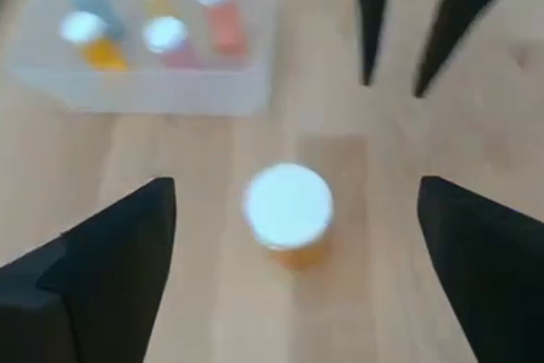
- Give me the width of the round white cap at column 287, row 195, please. Report lengths in centimeters. Leave out the unit.
= 4
